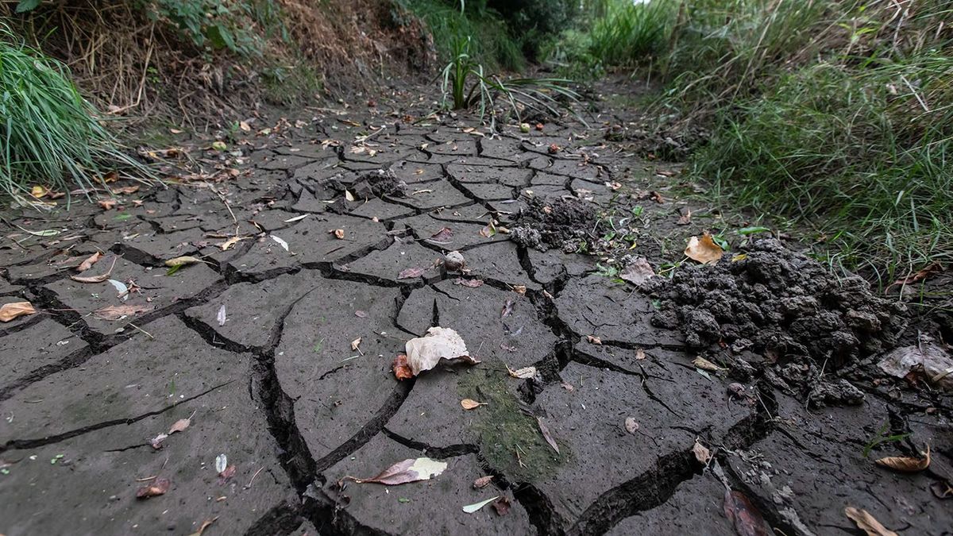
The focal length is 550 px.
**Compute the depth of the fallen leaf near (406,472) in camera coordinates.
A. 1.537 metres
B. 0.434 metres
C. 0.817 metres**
B

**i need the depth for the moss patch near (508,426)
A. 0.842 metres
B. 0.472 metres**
B

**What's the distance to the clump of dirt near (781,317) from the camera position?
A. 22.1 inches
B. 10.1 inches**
A

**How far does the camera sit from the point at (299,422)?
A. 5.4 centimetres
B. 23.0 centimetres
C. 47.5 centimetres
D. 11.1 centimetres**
C

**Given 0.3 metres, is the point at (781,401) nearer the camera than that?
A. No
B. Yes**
A

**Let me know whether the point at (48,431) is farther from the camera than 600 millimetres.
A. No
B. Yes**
A

